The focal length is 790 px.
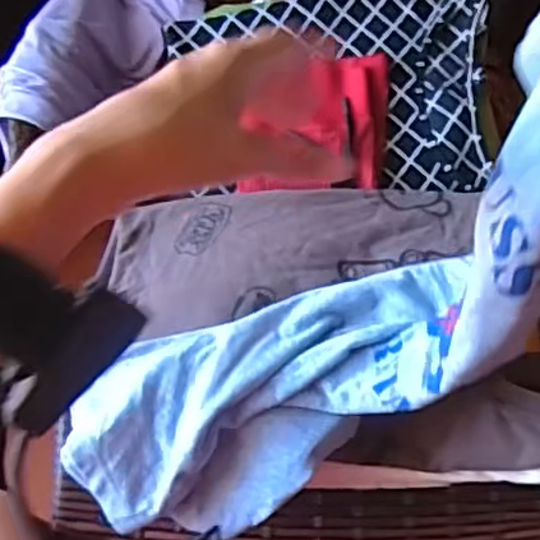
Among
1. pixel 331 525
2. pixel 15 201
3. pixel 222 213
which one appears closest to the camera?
pixel 15 201

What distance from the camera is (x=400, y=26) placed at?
786 millimetres

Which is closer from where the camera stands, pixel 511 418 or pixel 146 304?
pixel 511 418

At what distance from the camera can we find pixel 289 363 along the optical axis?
55.1 centimetres

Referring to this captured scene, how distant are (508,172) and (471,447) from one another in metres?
0.261

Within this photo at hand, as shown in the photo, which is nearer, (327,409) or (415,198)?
(327,409)

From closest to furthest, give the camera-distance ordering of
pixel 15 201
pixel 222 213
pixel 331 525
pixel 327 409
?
pixel 15 201 < pixel 327 409 < pixel 331 525 < pixel 222 213

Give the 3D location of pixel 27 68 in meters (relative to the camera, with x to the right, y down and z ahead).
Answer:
(-0.232, -0.193, 0.785)

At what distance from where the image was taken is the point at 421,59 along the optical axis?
77.6 centimetres

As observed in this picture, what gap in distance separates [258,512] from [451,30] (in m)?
0.507

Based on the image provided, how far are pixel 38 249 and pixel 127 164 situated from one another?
50mm

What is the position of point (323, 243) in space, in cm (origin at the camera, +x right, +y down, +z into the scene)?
(4.5, -2.2, 65.4)

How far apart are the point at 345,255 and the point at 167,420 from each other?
0.661 feet

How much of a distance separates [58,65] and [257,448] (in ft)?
1.497

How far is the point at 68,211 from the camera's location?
1.059 ft

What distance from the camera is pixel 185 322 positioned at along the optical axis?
0.611 metres

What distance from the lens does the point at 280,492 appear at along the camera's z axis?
21.31 inches

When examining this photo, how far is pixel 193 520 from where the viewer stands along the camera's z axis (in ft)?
1.853

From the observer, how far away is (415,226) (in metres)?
0.665

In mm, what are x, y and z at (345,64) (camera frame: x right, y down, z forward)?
(73, -196, 760)

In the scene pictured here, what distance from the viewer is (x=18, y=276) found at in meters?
0.314

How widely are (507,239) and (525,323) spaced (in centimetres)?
5.5

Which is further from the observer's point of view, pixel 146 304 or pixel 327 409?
pixel 146 304
